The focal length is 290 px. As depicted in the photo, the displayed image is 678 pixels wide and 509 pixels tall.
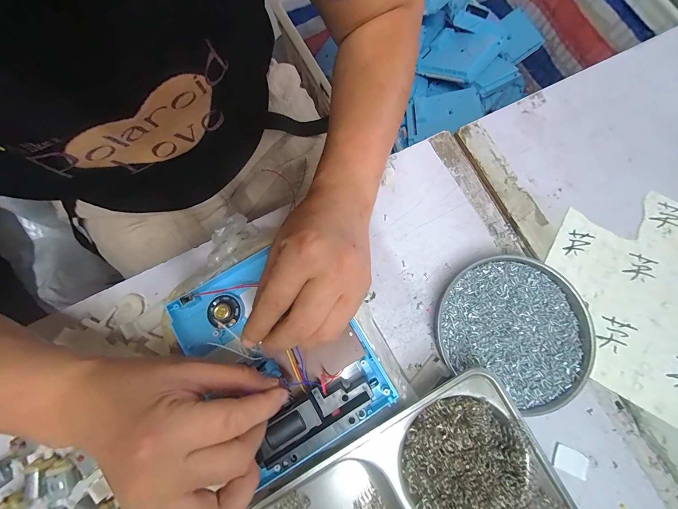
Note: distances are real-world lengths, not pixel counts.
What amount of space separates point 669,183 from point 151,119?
49.5 centimetres

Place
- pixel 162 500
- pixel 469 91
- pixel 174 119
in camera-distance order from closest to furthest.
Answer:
1. pixel 162 500
2. pixel 174 119
3. pixel 469 91

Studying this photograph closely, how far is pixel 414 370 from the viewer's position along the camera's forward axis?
28.2 cm

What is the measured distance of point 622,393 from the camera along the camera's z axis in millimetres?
272

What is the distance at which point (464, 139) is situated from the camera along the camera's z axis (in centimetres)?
31.8

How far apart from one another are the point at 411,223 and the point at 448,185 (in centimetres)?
6.2

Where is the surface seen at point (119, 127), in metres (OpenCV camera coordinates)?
(-0.137, -0.079, 0.184)

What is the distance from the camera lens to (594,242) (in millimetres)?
299

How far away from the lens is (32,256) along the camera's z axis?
0.61 m

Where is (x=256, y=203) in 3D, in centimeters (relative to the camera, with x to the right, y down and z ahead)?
(-10.1, -6.3, 36.4)

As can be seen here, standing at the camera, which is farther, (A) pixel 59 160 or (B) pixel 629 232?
(B) pixel 629 232

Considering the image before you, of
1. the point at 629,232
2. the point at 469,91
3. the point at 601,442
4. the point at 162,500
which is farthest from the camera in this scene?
the point at 469,91

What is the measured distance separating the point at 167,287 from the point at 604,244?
0.44m

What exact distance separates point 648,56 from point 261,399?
0.55 meters

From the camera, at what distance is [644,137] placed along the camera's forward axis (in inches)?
12.97

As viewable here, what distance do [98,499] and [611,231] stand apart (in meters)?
0.53

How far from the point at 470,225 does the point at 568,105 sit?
7.28 inches

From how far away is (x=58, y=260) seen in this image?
60.8cm

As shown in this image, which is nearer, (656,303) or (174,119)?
(174,119)

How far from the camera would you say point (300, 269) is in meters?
0.18

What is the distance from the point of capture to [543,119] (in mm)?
331

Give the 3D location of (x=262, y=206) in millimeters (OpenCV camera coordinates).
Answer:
(-95, -59, 364)

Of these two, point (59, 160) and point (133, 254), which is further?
point (133, 254)
